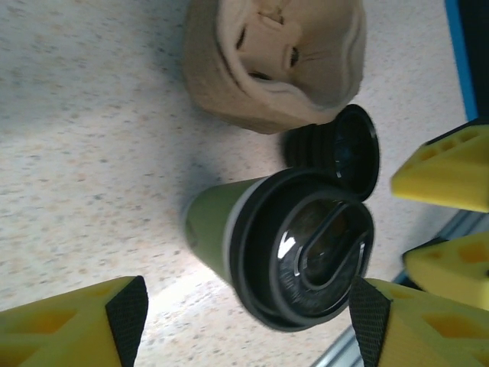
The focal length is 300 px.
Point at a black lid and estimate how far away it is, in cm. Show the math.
Position in the image: (302, 236)
Edges: (260, 319), (336, 181)
Apparent size = sqrt((336 - 260)^2 + (319 - 181)^2) = 158 px
Real size: about 8.3 cm
Distance from the camera = focal length * real size / apparent size = 300 * 8.3 / 158 = 15.8 cm
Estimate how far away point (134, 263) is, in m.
0.224
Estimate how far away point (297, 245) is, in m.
0.145
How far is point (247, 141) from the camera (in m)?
0.276
